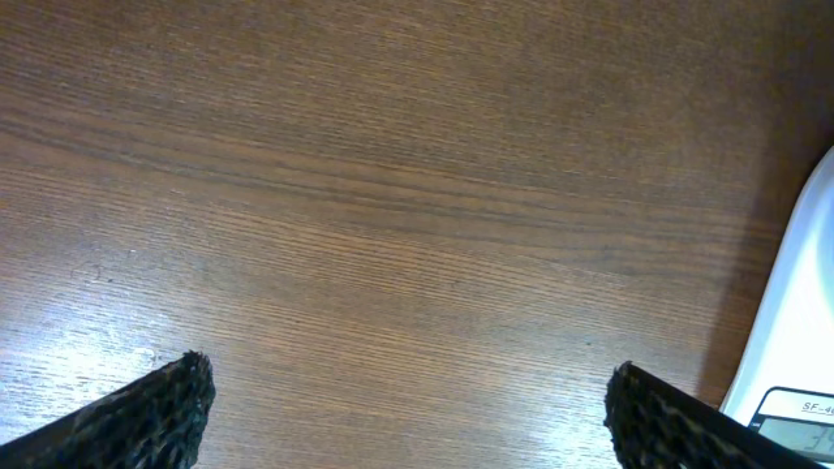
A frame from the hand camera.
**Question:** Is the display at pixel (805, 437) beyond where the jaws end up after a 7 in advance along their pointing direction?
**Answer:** No

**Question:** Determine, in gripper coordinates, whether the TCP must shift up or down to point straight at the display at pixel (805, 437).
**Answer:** Down

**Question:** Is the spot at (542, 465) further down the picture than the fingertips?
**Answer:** Yes

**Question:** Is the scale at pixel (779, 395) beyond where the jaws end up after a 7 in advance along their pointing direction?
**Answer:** No

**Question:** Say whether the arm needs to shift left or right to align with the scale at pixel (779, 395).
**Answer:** Right

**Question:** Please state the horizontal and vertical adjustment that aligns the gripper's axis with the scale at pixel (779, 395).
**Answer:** 7.2 in right and 3.7 in down

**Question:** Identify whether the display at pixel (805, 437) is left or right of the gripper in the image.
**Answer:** Right

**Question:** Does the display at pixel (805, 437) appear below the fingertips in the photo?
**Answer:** Yes

